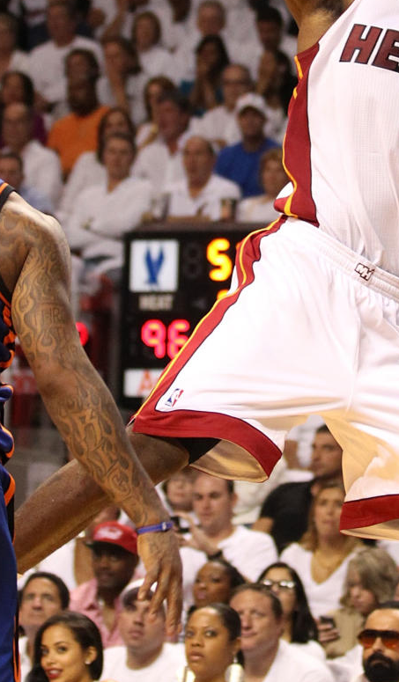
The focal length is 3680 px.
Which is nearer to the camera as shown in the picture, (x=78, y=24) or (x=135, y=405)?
(x=135, y=405)

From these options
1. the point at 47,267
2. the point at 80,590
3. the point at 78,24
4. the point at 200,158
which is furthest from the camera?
the point at 78,24

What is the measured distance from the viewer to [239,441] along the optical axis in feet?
31.8

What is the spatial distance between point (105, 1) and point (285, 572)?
14819 mm

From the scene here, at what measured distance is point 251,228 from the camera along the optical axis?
18.6 m

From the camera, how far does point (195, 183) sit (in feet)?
78.5

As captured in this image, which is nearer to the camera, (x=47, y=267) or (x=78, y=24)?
(x=47, y=267)

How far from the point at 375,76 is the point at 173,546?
64.5 inches

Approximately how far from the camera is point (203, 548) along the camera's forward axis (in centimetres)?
1866

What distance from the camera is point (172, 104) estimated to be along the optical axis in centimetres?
2526

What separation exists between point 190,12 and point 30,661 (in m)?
13.7

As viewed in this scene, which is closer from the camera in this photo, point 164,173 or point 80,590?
point 80,590

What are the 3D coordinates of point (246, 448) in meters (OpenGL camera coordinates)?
(0.12, -0.28, -9.72)

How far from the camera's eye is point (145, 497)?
9253 mm

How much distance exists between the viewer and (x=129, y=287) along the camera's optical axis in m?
19.0

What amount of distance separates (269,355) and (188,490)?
9.70 m

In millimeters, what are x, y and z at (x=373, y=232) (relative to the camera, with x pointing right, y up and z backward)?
(476, 297, -10081)

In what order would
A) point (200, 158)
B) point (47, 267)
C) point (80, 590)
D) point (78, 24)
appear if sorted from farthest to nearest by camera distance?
point (78, 24) > point (200, 158) > point (80, 590) > point (47, 267)

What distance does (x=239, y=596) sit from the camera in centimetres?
1542

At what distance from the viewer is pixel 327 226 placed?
1018cm

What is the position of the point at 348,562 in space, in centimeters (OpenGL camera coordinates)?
(70, -105, -1744)

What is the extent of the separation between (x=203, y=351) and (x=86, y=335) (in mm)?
10275

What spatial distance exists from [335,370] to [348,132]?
793mm
